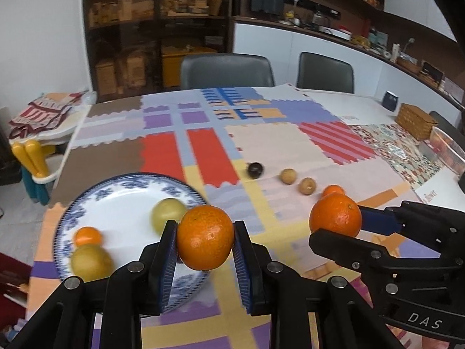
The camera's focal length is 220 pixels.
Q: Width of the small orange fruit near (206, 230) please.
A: 30 mm.
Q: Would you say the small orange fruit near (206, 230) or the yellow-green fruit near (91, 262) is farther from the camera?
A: The yellow-green fruit.
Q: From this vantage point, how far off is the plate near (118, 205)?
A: 291 mm.
